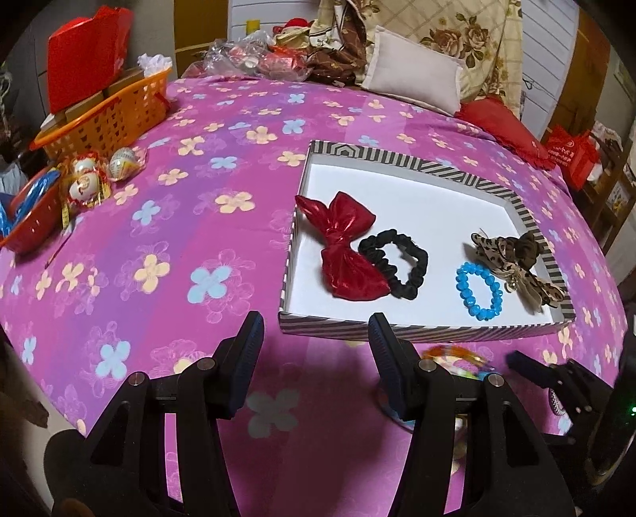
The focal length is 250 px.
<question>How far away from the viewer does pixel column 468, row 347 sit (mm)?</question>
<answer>Somewhere near 174 millimetres.</answer>
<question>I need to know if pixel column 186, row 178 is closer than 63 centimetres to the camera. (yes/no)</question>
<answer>Yes</answer>
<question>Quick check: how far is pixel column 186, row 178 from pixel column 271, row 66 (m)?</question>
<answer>Around 0.71 metres.</answer>
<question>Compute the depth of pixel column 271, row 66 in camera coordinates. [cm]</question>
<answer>I'd say 66 centimetres.</answer>
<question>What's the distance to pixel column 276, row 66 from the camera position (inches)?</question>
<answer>Around 26 inches.</answer>
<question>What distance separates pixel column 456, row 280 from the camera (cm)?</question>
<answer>21 centimetres from the camera.</answer>
